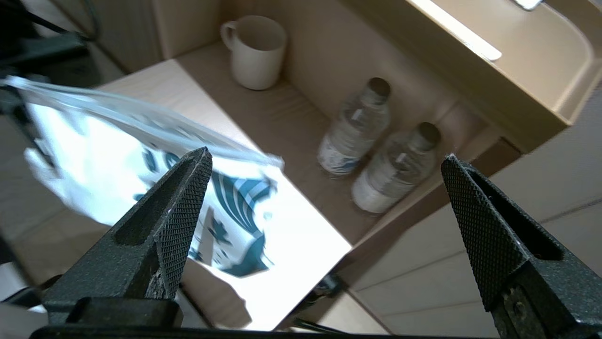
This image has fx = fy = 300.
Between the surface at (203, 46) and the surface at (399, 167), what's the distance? 451 millimetres.
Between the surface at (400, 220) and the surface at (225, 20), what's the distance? 504 millimetres.
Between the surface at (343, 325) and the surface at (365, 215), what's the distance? 789 millimetres.
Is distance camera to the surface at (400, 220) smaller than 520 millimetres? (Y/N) Y.
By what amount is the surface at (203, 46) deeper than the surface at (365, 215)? 108 millimetres.
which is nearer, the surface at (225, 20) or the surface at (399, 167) The surface at (399, 167).
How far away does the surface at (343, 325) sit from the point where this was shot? 1102 millimetres.
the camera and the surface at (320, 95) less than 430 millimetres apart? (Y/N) N.
